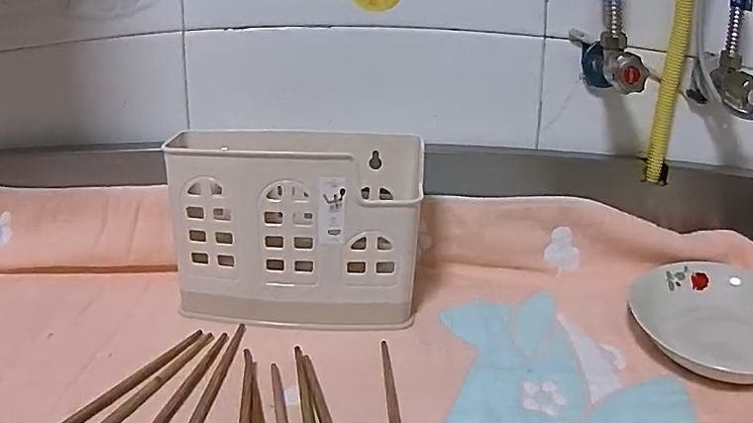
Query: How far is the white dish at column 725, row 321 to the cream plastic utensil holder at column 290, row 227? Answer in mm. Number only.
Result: 391
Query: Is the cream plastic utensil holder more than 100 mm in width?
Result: yep
